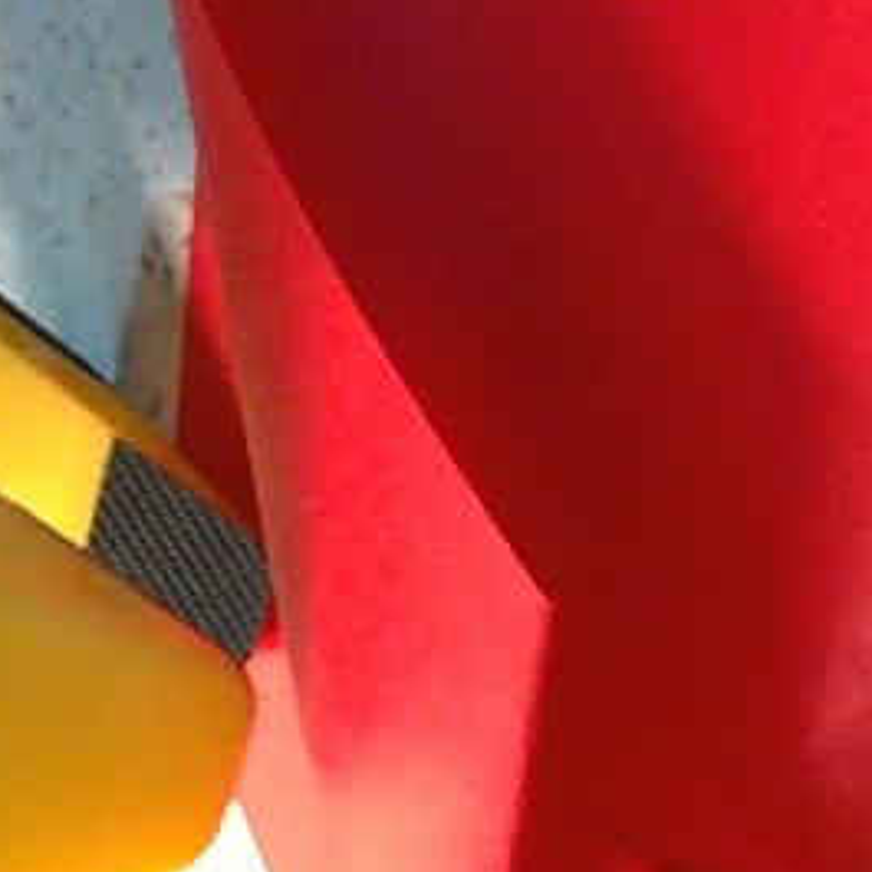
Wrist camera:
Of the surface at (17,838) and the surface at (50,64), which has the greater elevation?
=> the surface at (17,838)
